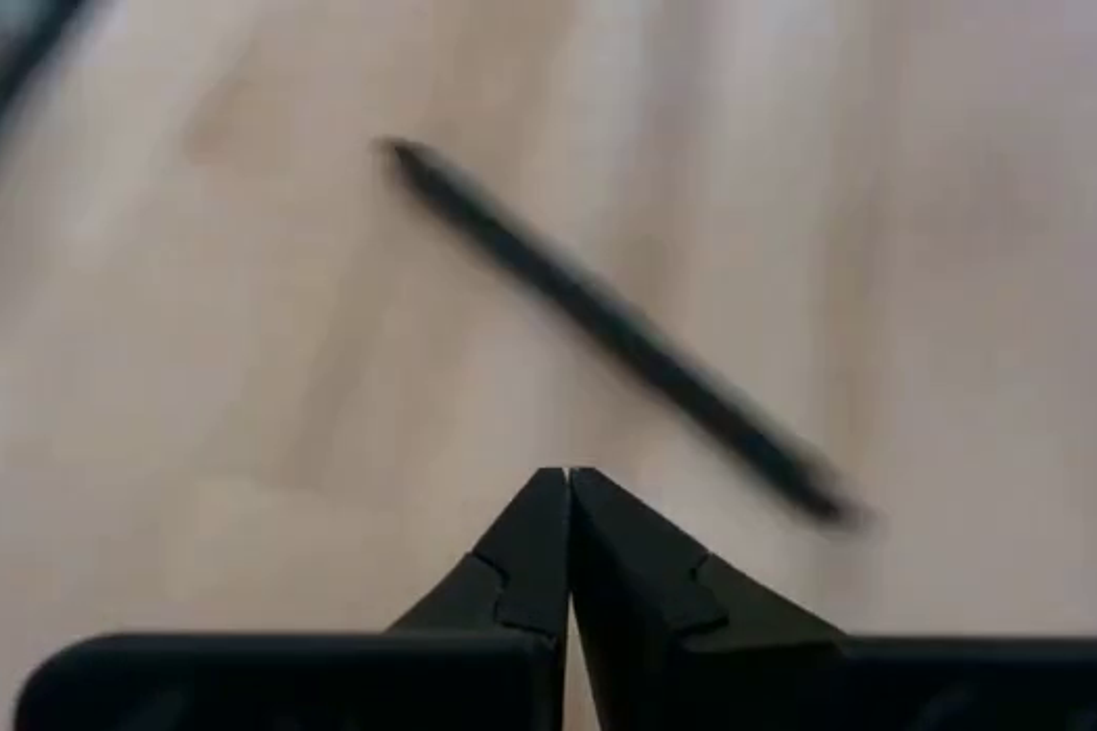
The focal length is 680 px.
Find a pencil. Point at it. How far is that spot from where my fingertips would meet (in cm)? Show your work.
Where the fingertips would meet: at (565, 494), depth ≈ 10.9 cm
Pencil: at (726, 414), depth ≈ 15.9 cm
Ahead = object depth - fingertip depth = 15.9 - 10.9 = 5.0 cm
Right of the fingertips ≈ 4.3 cm
Down from the fingertips ≈ -1.0 cm
Distance = √(ahead² + right² + down²) = √(5.0² + 4.3² + (-1.0)²) = 6.7 cm
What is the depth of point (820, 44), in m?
0.209
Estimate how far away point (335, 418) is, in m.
0.156
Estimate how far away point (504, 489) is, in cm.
15.0
